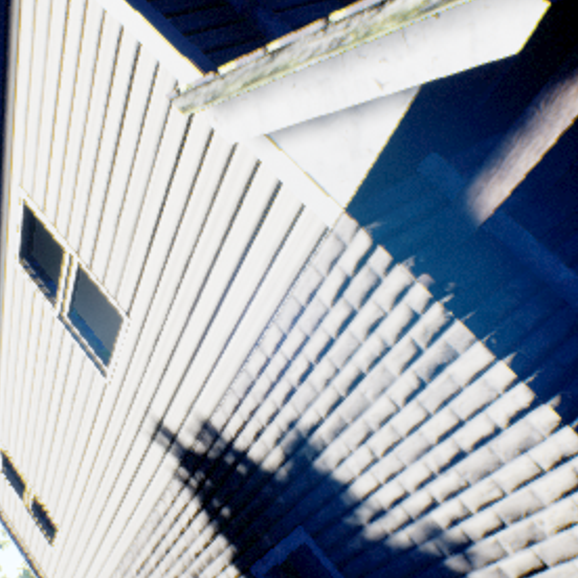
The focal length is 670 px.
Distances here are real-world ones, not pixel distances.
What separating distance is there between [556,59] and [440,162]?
89 centimetres

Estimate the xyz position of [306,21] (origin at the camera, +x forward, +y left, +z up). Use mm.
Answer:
(4190, -73, 1569)

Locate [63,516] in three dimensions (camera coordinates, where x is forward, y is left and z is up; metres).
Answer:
(8.15, 2.91, -2.95)

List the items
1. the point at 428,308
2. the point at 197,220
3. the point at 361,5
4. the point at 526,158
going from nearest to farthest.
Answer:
1. the point at 361,5
2. the point at 526,158
3. the point at 428,308
4. the point at 197,220

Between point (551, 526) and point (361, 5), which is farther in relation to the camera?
point (551, 526)

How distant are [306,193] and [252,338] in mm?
1087

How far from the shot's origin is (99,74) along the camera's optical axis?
4053mm

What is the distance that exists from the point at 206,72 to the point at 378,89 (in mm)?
1119

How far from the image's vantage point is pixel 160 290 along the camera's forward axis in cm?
452

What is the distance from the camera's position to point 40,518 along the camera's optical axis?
9.30 metres

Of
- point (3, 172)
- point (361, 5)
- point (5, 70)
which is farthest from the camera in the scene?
point (3, 172)

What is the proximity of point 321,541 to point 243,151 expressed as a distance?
253 cm

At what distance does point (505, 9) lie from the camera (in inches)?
92.5

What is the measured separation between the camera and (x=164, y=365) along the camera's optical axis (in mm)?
4871

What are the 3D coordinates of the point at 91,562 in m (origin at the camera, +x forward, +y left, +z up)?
(8.10, 2.53, -3.52)

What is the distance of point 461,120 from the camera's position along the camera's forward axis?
3.47m

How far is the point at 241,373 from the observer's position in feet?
13.9

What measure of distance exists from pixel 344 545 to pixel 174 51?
3060 mm

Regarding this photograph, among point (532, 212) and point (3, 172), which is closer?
point (532, 212)

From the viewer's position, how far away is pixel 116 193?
4.43 m

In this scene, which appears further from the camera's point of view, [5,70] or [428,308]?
[5,70]

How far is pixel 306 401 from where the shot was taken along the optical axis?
392 centimetres

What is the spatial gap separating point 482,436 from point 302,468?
1348 millimetres
